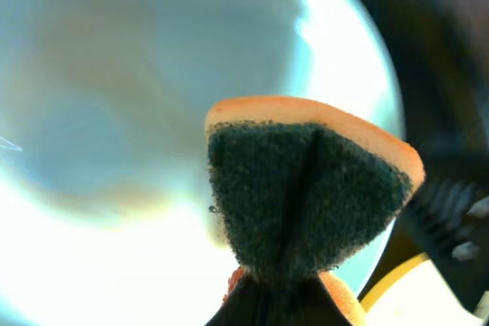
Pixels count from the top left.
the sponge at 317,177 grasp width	4.9 centimetres
